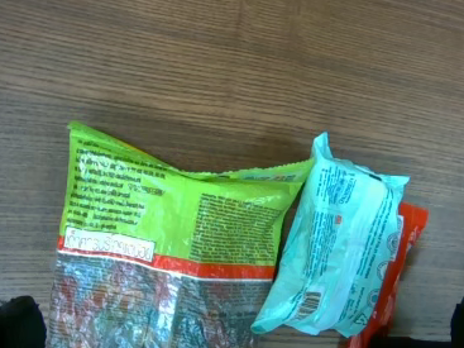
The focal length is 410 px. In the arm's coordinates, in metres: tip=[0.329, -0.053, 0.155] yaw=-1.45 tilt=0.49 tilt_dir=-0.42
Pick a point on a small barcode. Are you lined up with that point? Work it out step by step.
Small barcode: at (309, 305)
Going straight down, the gripper lands at: (182, 224)
Error right in the image ≈ 0.074 m
Error up in the image ≈ -0.050 m
Image right, in the arm's axes = (cos(yaw), sin(yaw)) = (cos(-1.45), sin(-1.45)) = (0.121, -0.993)
Image up, in the arm's axes = (-sin(yaw), cos(yaw)) = (0.993, 0.121)
Move = error right × image right + error up × image up = 0.074 × (0.121, -0.993) + (-0.050) × (0.993, 0.121) = (-0.041, -0.080) m
New position = tip + move = (0.329, -0.053) + (-0.041, -0.080) = (0.288, -0.133) m
Distance to move = √((-0.041)² + (-0.080)²) = 0.090 m
Lined up (within 0.02 m)? 0.090 ≥ 0.02, so no
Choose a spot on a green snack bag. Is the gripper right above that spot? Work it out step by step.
Green snack bag: at (168, 234)
Going straight down, the gripper lands at: (182, 224)
Error right in the image ≈ -0.008 m
Error up in the image ≈ -0.006 m
Image right, in the arm's axes = (cos(yaw), sin(yaw)) = (cos(-1.45), sin(-1.45)) = (0.121, -0.993)
Image up, in the arm's axes = (-sin(yaw), cos(yaw)) = (0.993, 0.121)
Move = error right × image right + error up × image up = -0.008 × (0.121, -0.993) + (-0.006) × (0.993, 0.121) = (-0.007, 0.007) m
New position = tip + move = (0.329, -0.053) + (-0.007, 0.007) = (0.322, -0.046) m
Distance to move = √((-0.007)² + 0.007²) = 0.010 m
Lined up (within 0.02 m)? 0.010 < 0.02, so yes
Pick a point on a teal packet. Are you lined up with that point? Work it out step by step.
Teal packet: at (345, 233)
Going straight down, the gripper lands at: (182, 224)
Error right in the image ≈ 0.100 m
Error up in the image ≈ -0.008 m
Image right, in the arm's axes = (cos(yaw), sin(yaw)) = (cos(-1.45), sin(-1.45)) = (0.121, -0.993)
Image up, in the arm's axes = (-sin(yaw), cos(yaw)) = (0.993, 0.121)
Move = error right × image right + error up × image up = 0.100 × (0.121, -0.993) + (-0.008) × (0.993, 0.121) = (0.004, -0.100) m
New position = tip + move = (0.329, -0.053) + (0.004, -0.100) = (0.333, -0.153) m
Distance to move = √(0.004² + (-0.100)²) = 0.100 m
Lined up (within 0.02 m)? 0.100 ≥ 0.02, so no
